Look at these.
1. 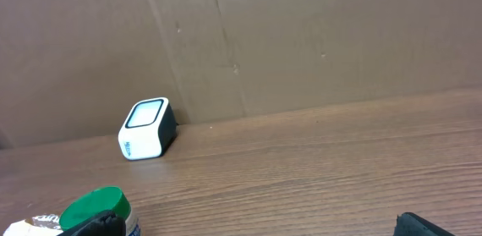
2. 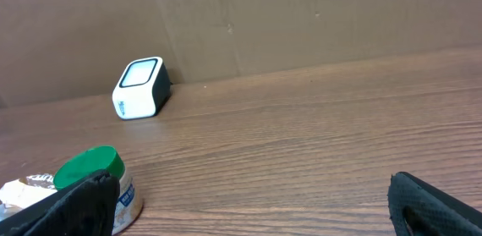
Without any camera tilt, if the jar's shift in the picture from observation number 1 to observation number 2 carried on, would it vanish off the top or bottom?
top

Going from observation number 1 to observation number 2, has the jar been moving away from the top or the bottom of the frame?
the bottom

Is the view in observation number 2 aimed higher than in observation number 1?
no

